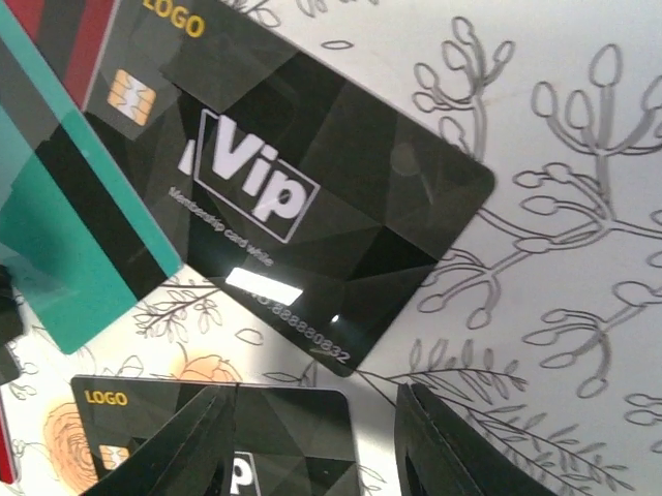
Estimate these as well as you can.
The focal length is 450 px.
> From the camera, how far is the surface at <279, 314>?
Roughly 9.9 cm.
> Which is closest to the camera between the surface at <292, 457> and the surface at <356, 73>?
The surface at <356, 73> is closest.
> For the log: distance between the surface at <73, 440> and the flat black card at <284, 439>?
roughly 7.4 cm
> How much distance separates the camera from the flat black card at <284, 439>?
I'd say 10.8 cm.
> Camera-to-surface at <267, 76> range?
The camera is 8.7 cm from the surface at <267, 76>.
